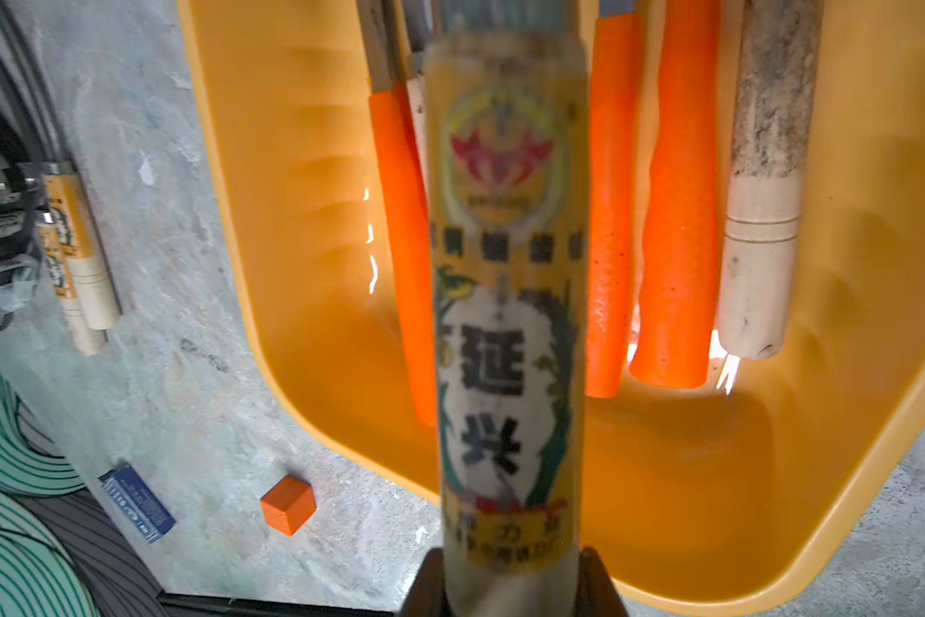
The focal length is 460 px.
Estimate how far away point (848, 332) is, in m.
0.147
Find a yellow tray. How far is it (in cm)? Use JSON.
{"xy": [911, 144], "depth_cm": 13.4}
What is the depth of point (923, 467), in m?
0.187
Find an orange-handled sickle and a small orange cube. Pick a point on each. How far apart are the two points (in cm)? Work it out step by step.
Orange-handled sickle: at (681, 232), depth ≈ 17.0 cm
Small orange cube: at (289, 502), depth ≈ 38.1 cm
Difference in the image plane ≈ 30.4 cm
Depth difference = 38.1 − 17.0 = 21.1 cm
Total distance = √(difference in the image plane² + depth difference²) = √(30.4² + 21.1²) = 37.0 cm
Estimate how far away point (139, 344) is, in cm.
42.6
